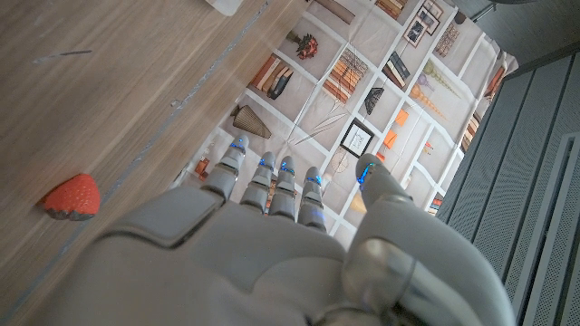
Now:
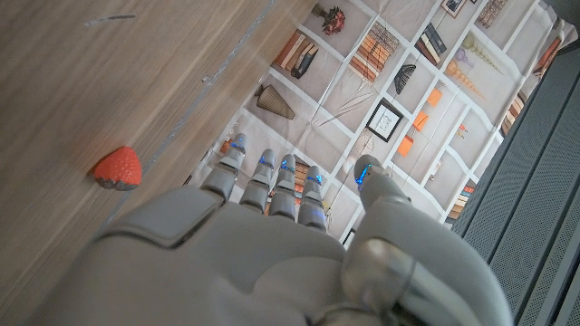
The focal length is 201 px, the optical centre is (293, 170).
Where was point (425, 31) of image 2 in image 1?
[390, 58]
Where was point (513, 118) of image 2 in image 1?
[471, 136]
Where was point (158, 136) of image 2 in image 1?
[122, 160]
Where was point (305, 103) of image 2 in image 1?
[281, 123]
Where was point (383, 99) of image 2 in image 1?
[355, 119]
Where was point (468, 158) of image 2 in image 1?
[435, 173]
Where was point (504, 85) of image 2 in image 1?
[461, 107]
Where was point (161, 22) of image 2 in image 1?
[122, 55]
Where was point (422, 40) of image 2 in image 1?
[388, 66]
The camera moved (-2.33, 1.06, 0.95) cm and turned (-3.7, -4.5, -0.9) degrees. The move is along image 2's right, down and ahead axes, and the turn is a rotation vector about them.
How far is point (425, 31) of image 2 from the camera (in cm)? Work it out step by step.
Match in image 1: (390, 58)
Lens distortion: small, but non-square pixels can throw off triangulation
Depth: about 70.6 cm
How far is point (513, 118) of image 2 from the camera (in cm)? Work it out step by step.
Match in image 1: (471, 136)
Lens distortion: small
Without the rotation = (471, 136) rotated by (3.7, 4.5, 0.9) degrees = (505, 122)
Disparity in x = 505 - 513 = -8 px, too small to triangulate
Depth: about 77.5 cm
